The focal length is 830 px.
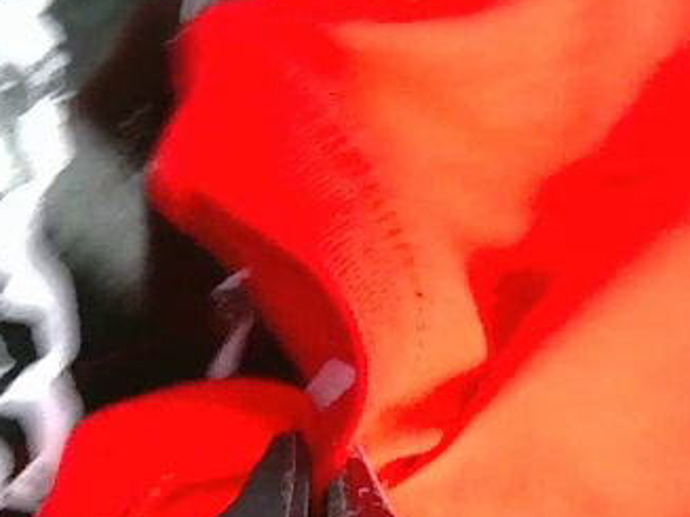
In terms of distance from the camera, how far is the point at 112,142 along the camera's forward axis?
0.438ft

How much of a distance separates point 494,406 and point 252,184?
2.97 inches

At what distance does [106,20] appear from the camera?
0.422 feet

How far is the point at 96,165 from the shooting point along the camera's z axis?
133mm

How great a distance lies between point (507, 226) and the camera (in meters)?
0.176

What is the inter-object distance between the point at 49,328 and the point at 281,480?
4.9 centimetres

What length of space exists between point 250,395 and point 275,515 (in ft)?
0.147

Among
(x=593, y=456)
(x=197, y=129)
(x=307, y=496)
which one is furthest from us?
(x=593, y=456)

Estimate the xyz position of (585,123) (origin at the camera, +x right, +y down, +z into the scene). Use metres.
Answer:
(0.052, -0.029, 0.184)

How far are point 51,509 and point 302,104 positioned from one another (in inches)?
3.11

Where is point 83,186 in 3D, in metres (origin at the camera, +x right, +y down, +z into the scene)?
(-0.042, -0.011, 0.132)

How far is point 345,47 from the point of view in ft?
0.483

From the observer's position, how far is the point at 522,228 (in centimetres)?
17.8

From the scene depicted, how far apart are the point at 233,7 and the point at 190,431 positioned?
0.229ft

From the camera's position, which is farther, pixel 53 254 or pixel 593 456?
pixel 593 456

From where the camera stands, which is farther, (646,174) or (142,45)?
(646,174)

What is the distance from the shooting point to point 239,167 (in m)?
0.132

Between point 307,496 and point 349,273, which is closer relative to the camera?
point 307,496

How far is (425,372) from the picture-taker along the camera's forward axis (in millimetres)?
155

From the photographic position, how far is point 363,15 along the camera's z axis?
0.492ft

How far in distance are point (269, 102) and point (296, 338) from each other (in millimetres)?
43

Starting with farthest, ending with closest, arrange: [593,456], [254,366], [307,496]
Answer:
[593,456], [254,366], [307,496]

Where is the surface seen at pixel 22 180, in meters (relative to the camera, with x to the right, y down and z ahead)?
(-0.049, -0.012, 0.126)
